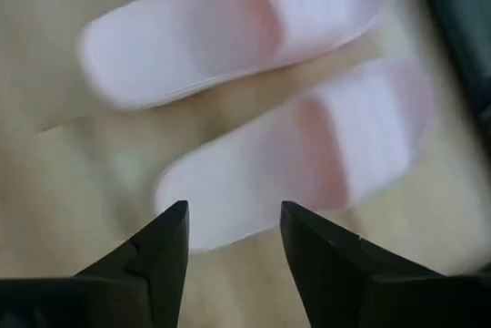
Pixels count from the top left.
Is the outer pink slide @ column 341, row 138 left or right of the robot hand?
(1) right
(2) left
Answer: 1
